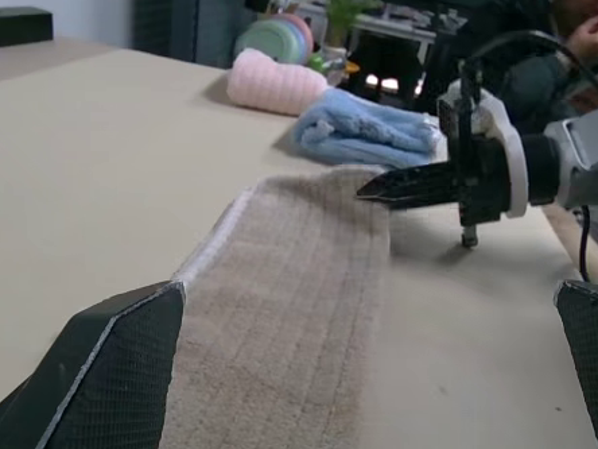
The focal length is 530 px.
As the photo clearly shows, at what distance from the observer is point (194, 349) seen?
0.242m

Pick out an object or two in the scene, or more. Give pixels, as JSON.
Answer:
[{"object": "seated person", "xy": [571, 10]}]

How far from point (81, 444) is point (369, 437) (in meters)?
0.172

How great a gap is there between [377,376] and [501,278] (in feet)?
0.528

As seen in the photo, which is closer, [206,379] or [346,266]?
[206,379]

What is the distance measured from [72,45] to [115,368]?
2.765 ft

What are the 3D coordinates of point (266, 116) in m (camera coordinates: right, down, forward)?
(-0.039, -0.128, 0.646)

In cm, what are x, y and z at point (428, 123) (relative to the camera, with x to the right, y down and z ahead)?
(13.0, -10.0, 53.0)

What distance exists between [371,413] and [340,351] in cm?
4.1

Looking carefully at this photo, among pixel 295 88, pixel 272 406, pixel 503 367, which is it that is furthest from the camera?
pixel 295 88

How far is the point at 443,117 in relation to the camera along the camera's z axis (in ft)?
1.295

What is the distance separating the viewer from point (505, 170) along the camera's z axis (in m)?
0.348

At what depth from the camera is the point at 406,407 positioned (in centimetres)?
23.3

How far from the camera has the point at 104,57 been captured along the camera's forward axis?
2.536 ft

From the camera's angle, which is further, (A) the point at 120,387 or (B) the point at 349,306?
(B) the point at 349,306

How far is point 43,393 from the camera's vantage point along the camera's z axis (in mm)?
62

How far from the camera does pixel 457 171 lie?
35.8 centimetres

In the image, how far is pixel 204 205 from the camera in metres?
0.387
